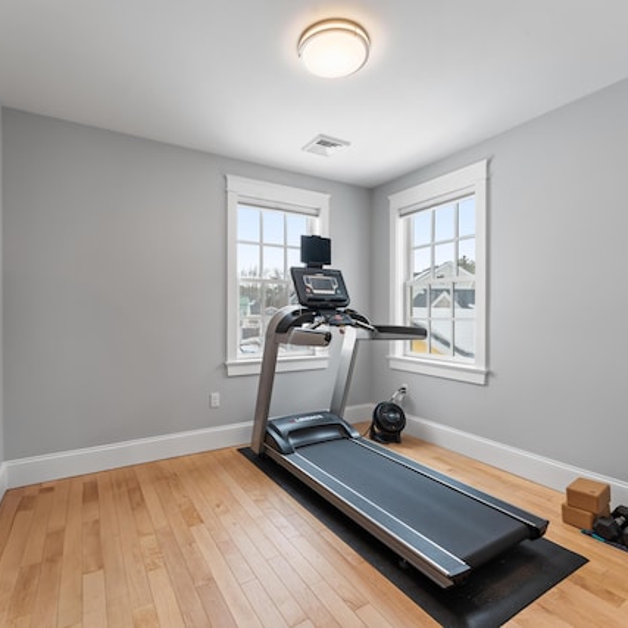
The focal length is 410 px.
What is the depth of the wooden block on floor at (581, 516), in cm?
226.8
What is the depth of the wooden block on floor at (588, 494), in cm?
230.3
